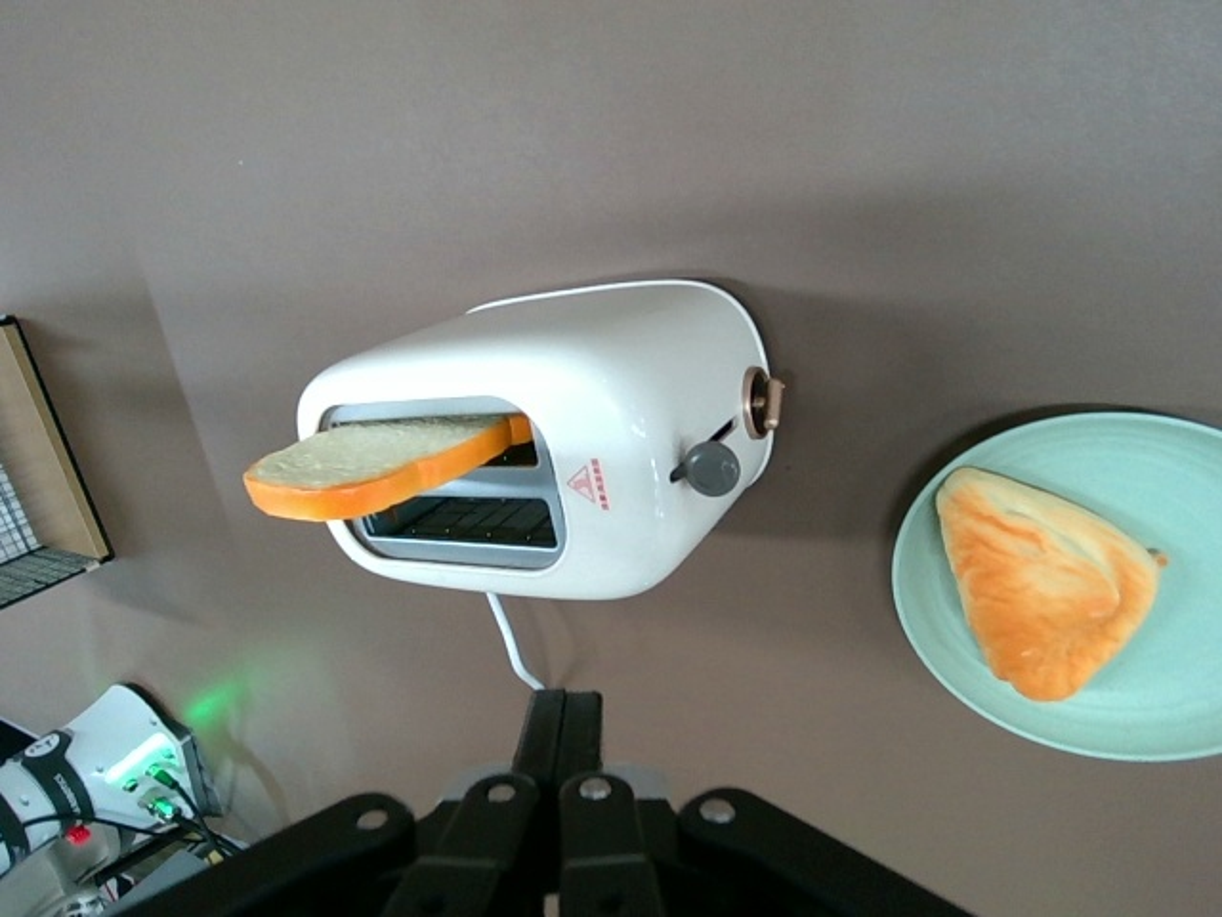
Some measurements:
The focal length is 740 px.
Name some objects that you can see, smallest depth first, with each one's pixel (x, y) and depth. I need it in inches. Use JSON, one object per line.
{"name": "white toaster", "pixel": [650, 407], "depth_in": 12.2}
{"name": "bread slice", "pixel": [363, 469], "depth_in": 12.3}
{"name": "light green plate", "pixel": [1158, 476], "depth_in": 14.0}
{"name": "bread slice", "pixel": [1051, 591], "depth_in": 14.1}

